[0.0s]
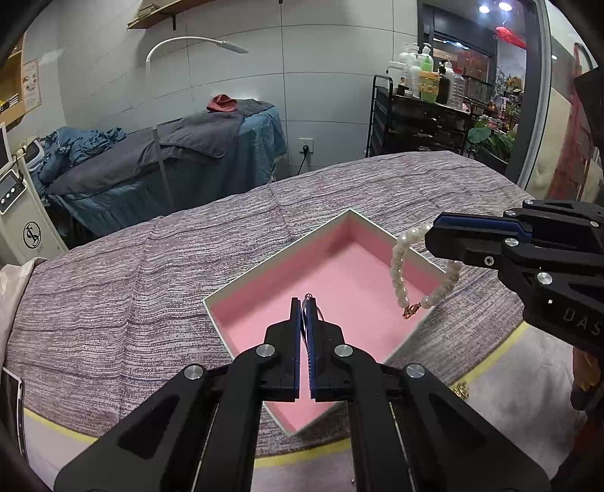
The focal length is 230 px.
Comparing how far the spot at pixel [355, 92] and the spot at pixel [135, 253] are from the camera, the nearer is the spot at pixel [135, 253].
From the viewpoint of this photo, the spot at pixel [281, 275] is 0.25 meters away.
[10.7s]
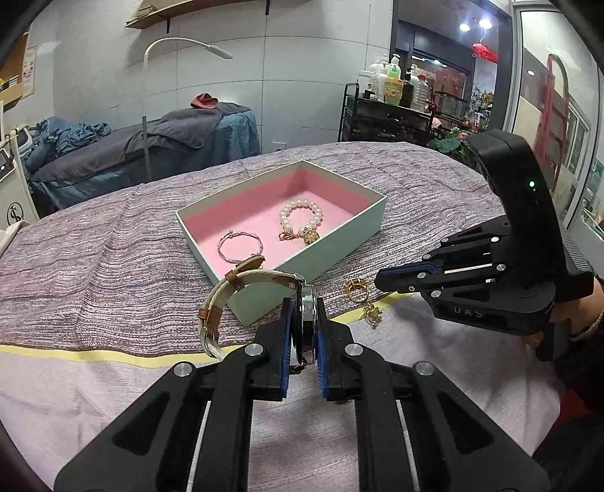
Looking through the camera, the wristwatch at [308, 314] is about 0.10 meters away.
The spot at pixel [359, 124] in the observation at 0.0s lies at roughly 1.19 meters from the camera.
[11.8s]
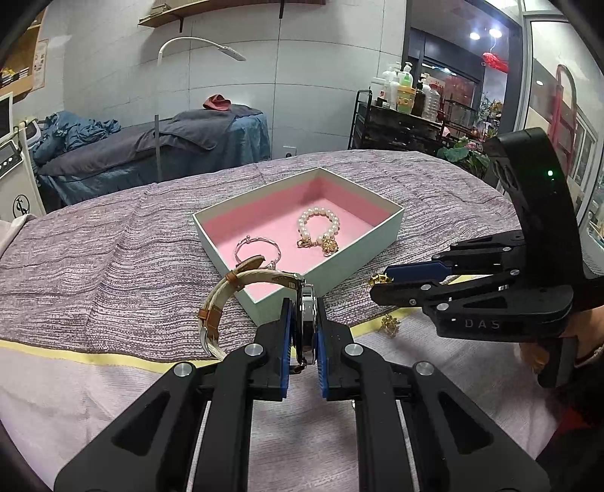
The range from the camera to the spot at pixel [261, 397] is 0.07 meters.
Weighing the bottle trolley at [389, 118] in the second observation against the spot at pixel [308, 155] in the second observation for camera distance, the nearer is the spot at pixel [308, 155] in the second observation.
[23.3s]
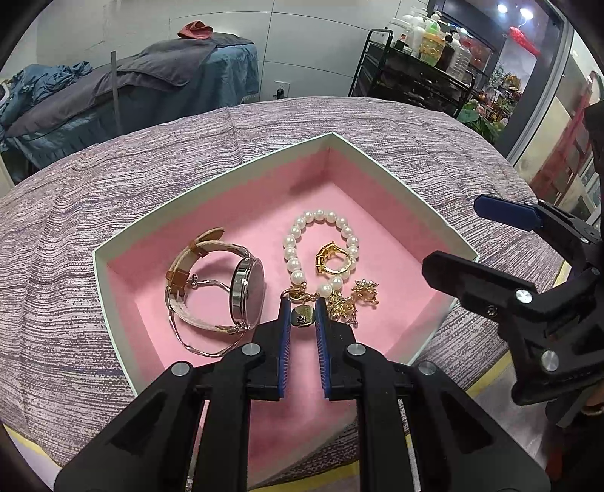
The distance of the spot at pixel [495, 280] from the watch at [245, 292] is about 0.11 meters.
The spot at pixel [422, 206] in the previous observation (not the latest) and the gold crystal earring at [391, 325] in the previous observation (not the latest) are 0.24 meters apart.
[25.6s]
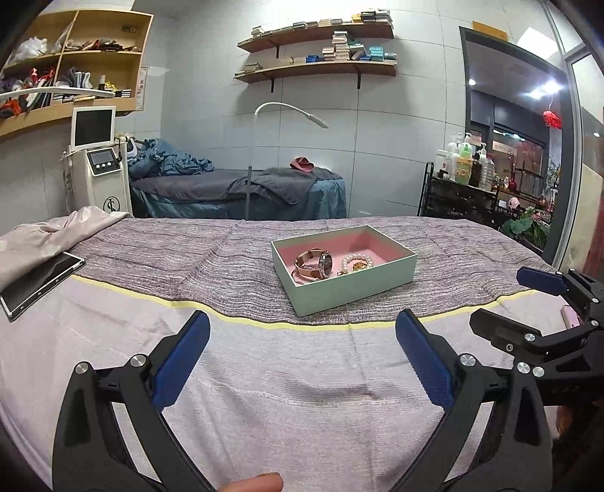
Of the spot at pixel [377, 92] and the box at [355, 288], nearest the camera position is the box at [355, 288].
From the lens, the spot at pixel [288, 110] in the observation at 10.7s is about 1.24 meters away.
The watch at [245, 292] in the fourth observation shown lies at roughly 0.11 meters from the camera.
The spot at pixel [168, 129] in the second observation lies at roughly 0.68 meters from the camera.
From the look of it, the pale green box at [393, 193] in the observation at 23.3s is 0.16 meters from the camera.
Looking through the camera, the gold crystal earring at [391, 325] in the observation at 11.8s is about 0.19 meters away.
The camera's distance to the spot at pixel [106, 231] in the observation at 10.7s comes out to 0.27 meters.
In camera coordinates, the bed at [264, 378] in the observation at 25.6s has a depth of 0.19 meters.
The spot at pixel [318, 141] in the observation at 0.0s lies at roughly 1.30 meters from the camera.
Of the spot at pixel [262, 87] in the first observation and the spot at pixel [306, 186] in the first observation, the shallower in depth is the spot at pixel [306, 186] in the first observation.
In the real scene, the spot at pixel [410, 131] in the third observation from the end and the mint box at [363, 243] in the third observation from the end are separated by 0.85 meters, point to point.
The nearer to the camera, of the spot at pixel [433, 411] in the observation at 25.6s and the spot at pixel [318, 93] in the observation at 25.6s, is the spot at pixel [433, 411] in the observation at 25.6s.
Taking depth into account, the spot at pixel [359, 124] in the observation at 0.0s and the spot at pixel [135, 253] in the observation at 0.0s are 1.28 meters apart.
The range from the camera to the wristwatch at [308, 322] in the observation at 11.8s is 0.10 meters.
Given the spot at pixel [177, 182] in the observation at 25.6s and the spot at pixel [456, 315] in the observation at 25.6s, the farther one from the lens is the spot at pixel [177, 182] in the observation at 25.6s.
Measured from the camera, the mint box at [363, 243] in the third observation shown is 0.22 meters away.
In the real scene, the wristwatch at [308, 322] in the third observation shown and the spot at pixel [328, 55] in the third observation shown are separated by 1.45 meters, point to point.
